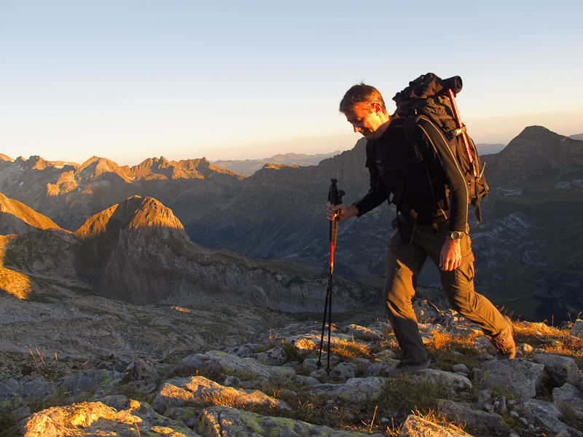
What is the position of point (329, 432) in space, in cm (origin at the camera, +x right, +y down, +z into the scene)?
(39, 219, 377)

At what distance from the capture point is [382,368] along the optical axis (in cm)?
608

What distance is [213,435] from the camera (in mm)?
3689

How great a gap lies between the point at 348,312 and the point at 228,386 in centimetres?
6705

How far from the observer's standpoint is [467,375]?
573 cm

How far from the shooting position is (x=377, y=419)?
4.16 meters

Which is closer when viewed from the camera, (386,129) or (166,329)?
(386,129)

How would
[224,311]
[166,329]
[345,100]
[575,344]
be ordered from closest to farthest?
[345,100] < [575,344] < [166,329] < [224,311]

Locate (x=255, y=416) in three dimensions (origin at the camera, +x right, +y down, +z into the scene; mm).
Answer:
(-401, 2198, 4094)

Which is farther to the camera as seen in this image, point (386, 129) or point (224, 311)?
point (224, 311)

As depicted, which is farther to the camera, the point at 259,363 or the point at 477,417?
the point at 259,363

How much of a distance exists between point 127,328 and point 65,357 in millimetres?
15089

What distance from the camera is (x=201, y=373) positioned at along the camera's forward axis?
6.38 metres

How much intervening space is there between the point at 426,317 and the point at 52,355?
2268cm

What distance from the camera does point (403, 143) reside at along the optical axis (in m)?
4.79

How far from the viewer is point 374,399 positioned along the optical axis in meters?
4.51

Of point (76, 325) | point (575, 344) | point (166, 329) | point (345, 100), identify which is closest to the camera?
point (345, 100)

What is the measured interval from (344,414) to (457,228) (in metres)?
2.60

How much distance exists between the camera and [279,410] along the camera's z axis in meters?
4.40

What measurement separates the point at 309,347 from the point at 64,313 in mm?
40047

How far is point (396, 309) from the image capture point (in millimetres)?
5379

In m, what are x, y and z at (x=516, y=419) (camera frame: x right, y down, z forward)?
(2.55, 2.27, 4.17)

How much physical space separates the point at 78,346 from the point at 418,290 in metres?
67.2
